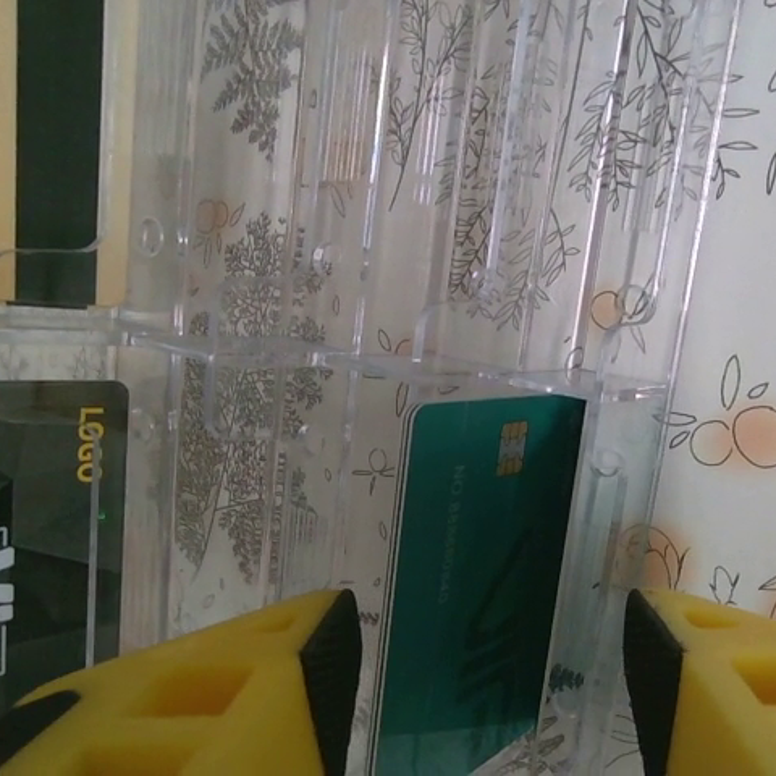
approach-axis distance from the jaw tips to the black Vip card at 29,534:
19 millimeters
the black Vip card at 29,534 left or right of hand:
Left
